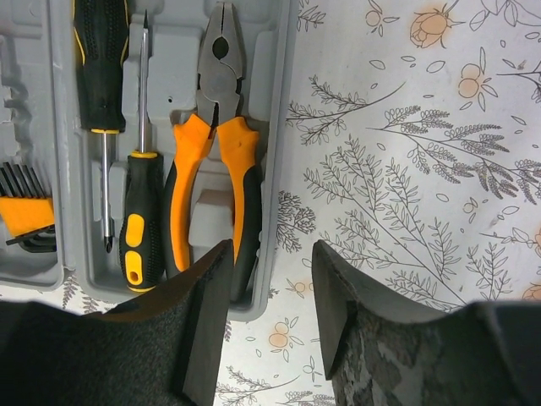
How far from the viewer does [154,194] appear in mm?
190

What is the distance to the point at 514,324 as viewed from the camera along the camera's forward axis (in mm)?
32

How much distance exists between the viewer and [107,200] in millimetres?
196

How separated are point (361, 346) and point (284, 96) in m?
0.15

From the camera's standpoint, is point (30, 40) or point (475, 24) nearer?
point (475, 24)

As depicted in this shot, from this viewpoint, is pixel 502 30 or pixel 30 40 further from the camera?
pixel 30 40

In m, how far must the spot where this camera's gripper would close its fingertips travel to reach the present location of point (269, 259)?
0.04

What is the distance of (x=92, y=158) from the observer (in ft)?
0.63

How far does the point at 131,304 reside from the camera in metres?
0.08

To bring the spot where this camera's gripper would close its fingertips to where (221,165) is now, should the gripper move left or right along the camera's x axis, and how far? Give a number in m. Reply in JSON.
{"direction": "left", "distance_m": 0.031}

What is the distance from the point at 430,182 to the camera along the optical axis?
0.19 metres

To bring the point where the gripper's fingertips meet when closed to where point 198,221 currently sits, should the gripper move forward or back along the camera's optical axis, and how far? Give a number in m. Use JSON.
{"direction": "forward", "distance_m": 0.042}

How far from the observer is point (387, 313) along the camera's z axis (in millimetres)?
69

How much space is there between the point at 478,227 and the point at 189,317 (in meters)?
0.18

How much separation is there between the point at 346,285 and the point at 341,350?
1.7 centimetres

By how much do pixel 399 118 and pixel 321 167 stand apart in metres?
0.05

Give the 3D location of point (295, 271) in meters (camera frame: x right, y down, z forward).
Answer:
(0.014, 0.042, 0.214)

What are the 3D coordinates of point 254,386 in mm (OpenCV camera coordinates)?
(-14, 131, 239)

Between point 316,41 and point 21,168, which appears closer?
point 316,41

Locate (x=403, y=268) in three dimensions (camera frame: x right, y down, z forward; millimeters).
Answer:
(81, 38, 205)

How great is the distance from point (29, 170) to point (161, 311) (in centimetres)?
19.1

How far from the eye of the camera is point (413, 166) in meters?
0.19

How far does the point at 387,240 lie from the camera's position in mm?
202

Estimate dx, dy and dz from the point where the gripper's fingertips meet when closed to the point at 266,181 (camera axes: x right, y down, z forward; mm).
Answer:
(-3, -33, 34)

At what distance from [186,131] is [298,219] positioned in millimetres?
84
